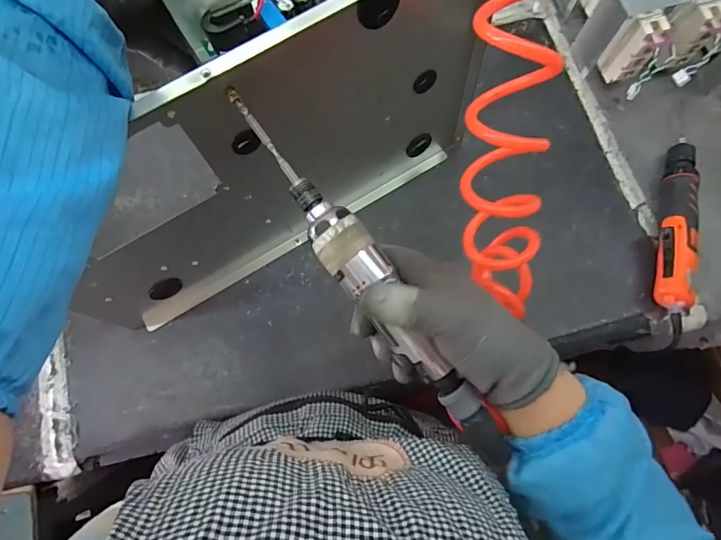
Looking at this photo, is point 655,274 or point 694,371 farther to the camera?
point 694,371

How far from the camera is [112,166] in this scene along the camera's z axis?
253mm

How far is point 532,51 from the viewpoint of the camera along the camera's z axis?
10.75 inches

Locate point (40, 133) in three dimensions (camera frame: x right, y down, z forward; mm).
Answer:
(-175, -75, 230)

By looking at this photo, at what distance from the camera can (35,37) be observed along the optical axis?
0.818 ft

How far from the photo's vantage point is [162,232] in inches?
22.93

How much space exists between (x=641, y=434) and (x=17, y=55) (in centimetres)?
45.4

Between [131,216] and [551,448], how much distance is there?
0.599 metres

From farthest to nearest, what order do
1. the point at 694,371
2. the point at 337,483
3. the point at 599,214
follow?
the point at 694,371
the point at 599,214
the point at 337,483

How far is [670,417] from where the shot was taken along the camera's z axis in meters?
0.904

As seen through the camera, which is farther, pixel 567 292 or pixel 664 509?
pixel 567 292

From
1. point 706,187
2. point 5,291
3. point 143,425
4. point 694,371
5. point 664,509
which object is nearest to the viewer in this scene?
point 5,291

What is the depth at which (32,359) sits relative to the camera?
0.203 meters

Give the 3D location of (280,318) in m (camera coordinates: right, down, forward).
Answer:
(-0.106, 0.064, 0.559)

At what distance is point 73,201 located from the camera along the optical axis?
22.0 centimetres

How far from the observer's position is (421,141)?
22.28 inches

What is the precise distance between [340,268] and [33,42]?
23.0 centimetres

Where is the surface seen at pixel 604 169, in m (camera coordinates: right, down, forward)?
(0.359, -0.149, 0.617)

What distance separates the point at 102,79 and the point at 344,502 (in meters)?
0.308

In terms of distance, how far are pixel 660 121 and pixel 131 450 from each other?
0.885 metres

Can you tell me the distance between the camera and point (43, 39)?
25.3cm

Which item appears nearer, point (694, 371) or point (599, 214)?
point (599, 214)

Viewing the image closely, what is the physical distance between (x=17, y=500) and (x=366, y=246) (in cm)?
55.6
